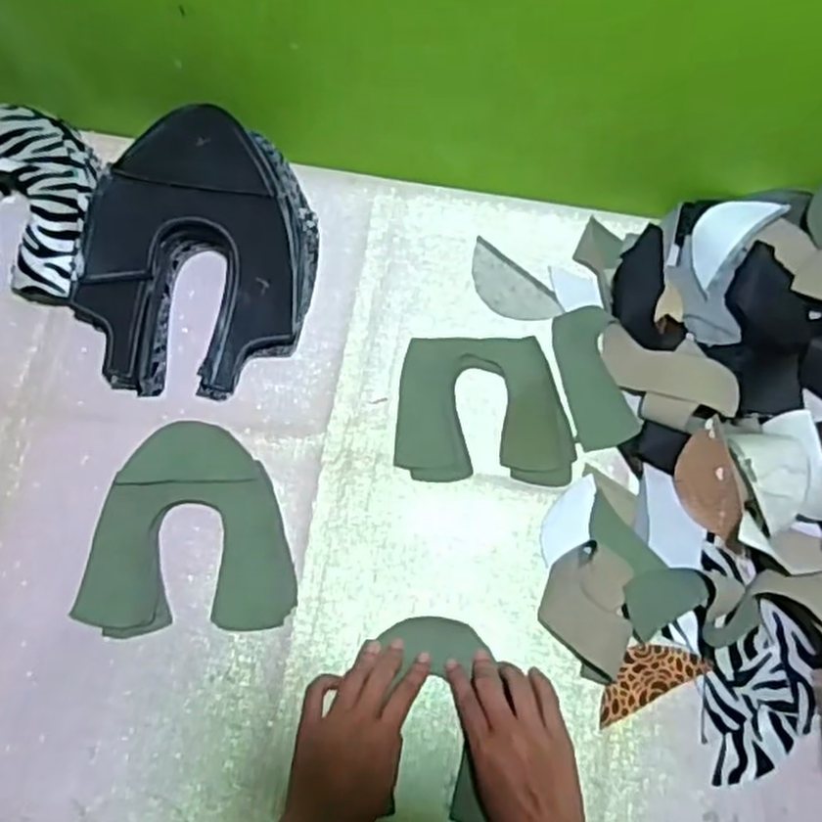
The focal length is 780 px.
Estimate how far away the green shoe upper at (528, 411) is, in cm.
67.4
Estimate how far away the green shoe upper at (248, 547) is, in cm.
63.7
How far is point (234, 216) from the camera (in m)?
0.627
